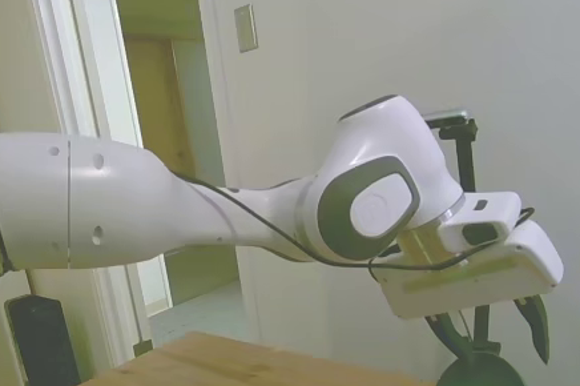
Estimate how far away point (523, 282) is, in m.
0.54
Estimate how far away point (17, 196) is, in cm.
37.3
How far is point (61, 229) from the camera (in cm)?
38.8
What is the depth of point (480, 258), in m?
0.55
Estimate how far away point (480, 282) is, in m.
0.56
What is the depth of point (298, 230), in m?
0.52
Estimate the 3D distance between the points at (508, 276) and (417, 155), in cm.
16.0
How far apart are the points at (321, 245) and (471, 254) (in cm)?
16.3
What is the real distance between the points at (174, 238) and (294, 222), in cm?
12.1
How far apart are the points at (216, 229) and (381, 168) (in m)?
0.18
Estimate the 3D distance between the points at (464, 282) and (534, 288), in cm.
6.9
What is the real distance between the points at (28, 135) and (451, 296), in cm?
45.4
